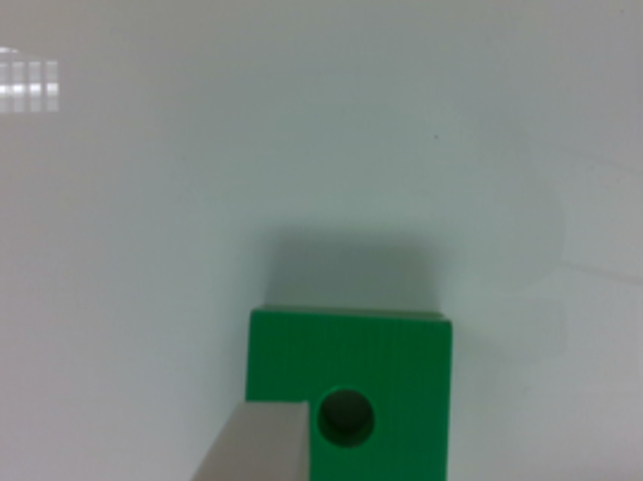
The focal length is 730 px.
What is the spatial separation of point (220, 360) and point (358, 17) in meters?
0.122

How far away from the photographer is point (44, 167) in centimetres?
24.4

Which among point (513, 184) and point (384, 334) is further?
point (513, 184)

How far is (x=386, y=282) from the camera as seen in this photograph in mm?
239

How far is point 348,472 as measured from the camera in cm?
21.1

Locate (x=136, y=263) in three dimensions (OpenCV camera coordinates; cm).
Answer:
(-6.0, 0.7, 24.2)

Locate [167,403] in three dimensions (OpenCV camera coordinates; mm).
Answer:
(-50, 53, 241)

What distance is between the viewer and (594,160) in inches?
9.35

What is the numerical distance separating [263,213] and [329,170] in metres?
0.026

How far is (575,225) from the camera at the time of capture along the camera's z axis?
0.779ft

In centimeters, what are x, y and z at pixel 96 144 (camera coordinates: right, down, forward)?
(-7.4, -3.2, 24.3)

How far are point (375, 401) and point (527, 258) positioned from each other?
7.2cm

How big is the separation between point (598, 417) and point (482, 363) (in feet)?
0.136

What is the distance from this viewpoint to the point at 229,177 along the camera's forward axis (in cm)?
24.2

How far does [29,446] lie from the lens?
0.796ft

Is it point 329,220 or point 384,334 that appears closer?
point 384,334

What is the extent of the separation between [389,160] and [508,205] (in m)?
0.042

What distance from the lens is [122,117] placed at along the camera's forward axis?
0.797 feet

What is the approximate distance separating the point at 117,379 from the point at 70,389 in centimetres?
1.6

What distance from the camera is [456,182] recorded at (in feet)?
0.784

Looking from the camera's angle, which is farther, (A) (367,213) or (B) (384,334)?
(A) (367,213)
